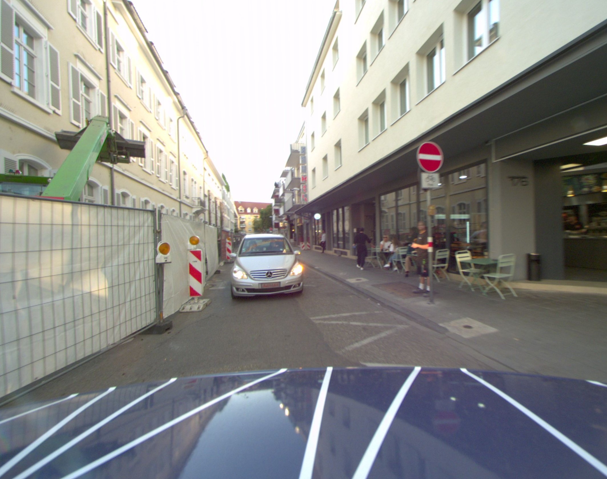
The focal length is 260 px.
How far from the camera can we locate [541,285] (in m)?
5.19

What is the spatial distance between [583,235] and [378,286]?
6860mm

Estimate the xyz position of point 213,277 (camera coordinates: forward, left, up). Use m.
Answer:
(10.17, 3.28, -1.40)

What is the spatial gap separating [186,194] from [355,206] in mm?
18285

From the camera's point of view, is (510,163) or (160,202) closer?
(510,163)

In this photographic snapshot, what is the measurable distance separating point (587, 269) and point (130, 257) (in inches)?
435

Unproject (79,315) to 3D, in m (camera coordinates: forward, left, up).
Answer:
(3.28, 2.53, -0.87)

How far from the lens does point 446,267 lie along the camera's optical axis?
6.77 m

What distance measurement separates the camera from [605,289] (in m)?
4.92

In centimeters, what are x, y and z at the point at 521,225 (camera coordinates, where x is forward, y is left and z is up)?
(534, -494, 32)

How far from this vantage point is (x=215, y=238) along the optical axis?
35.1 ft

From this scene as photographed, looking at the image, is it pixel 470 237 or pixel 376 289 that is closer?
pixel 376 289

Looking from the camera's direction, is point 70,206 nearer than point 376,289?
Yes

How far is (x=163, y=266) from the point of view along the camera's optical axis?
4.51 metres

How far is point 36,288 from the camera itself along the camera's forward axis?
2.88 m

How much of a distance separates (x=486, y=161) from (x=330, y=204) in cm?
1129

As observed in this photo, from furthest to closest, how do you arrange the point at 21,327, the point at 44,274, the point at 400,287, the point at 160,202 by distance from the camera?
the point at 160,202
the point at 400,287
the point at 44,274
the point at 21,327

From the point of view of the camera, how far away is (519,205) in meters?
5.32

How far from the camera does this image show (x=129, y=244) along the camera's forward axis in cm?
403

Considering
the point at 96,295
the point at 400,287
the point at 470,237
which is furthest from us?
the point at 470,237

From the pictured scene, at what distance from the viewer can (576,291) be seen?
4900mm

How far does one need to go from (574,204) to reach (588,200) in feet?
1.22

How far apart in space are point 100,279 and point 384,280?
23.0ft
